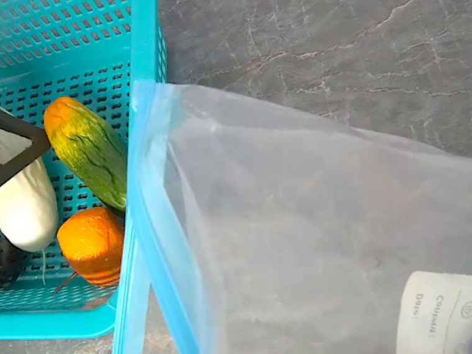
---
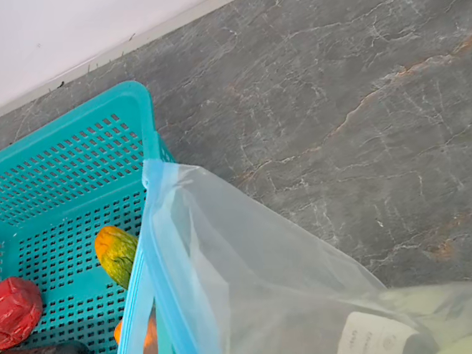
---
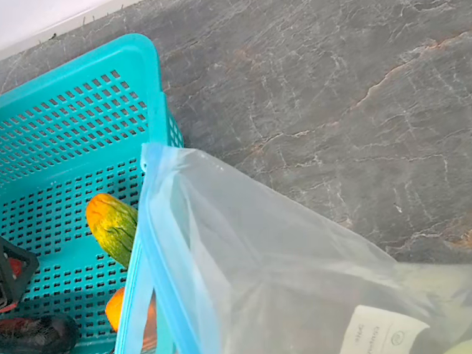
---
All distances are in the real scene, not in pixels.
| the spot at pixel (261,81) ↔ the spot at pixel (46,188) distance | 281 mm |
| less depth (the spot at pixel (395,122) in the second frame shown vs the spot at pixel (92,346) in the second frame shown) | the spot at pixel (395,122) in the second frame shown |
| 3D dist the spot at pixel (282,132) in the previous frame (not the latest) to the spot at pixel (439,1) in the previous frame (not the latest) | 170 mm |
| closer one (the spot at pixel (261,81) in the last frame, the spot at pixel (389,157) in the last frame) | the spot at pixel (389,157) in the last frame |
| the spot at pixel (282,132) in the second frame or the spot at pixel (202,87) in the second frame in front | the spot at pixel (282,132) in the second frame |
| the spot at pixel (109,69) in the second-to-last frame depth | 572 mm |
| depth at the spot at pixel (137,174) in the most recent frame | 440 mm |
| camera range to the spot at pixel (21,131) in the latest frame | 427 mm |
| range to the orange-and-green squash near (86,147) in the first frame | 304 mm |
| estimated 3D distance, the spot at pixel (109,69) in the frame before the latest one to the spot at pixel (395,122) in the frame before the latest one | 378 mm |
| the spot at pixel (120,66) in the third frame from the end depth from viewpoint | 380 mm |
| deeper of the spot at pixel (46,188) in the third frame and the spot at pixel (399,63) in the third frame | the spot at pixel (46,188) in the third frame |
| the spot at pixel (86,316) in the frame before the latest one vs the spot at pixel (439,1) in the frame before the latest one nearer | the spot at pixel (439,1) in the frame before the latest one |
